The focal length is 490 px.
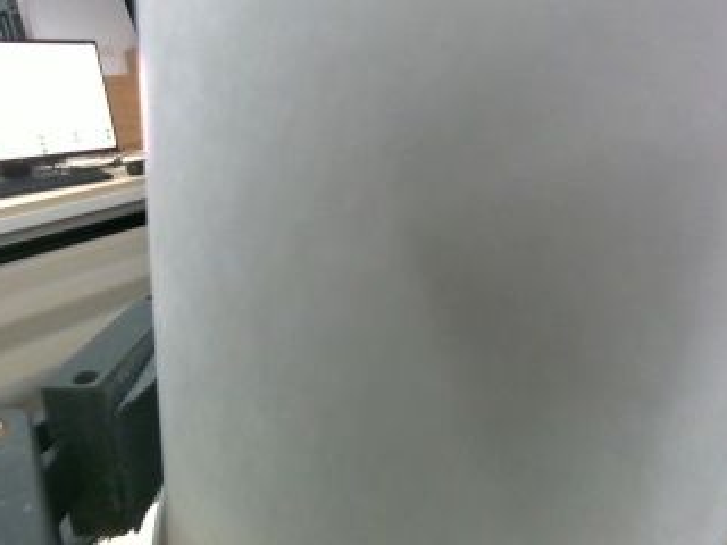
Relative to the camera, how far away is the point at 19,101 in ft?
4.697

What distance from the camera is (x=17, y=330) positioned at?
1370mm

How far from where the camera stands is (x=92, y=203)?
1.272 meters

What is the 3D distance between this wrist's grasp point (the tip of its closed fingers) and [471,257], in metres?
0.065

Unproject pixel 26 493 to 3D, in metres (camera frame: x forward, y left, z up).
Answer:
(0.060, 0.041, -0.027)

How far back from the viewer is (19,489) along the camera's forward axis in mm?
61

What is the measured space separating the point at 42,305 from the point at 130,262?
0.939ft

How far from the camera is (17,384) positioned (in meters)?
1.400

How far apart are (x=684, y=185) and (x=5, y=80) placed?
1.803 meters

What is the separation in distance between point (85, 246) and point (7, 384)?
1.451 ft

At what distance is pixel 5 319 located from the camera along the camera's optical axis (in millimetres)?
1340

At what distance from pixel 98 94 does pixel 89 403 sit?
1.783 m

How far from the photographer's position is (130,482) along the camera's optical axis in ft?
0.255

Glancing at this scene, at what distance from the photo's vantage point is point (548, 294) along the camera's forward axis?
5.0 cm

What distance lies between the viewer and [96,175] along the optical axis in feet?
5.025

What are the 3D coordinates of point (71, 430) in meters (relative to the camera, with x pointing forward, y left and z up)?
(0.075, 0.045, -0.024)

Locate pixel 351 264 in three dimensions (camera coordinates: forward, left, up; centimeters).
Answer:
(5.1, 0.1, 0.1)
